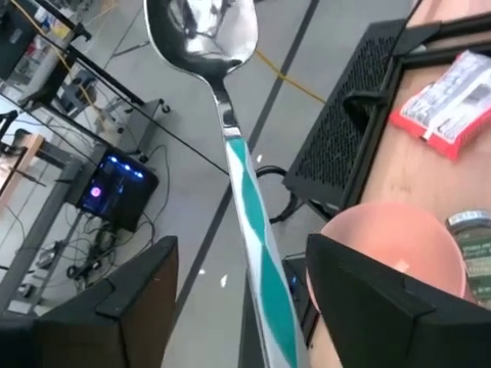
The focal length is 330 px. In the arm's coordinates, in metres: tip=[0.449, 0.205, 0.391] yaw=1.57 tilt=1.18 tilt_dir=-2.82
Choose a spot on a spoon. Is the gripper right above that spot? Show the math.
Spoon: at (203, 30)
Spot straight below the gripper: (253, 254)
Gap right in the picture ≈ 0.005 m, after correcting for the viewing angle (in raw pixels, the point is left of the landing spot)
Gap up in the picture ≈ 0.104 m
Picture right, in the arm's axes = (cos(yaw), sin(yaw)) = (cos(1.57), sin(1.57)) = (0.001, 1.000)
Picture up, in the arm's axes = (-sin(yaw), cos(yaw)) = (-1.000, 0.001)
Move = gap right * picture right + gap up * picture up = 0.005 * (0.001, 1.000) + 0.104 * (-1.000, 0.001) = (-0.104, 0.005) m
New position = tip + move = (0.449, 0.205) + (-0.104, 0.005) = (0.345, 0.210) m
Distance to move = sqrt((-0.104)^2 + 0.005^2) = 0.104 m
Lined up (within 0.02 m)? 0.104 >= 0.02, so no
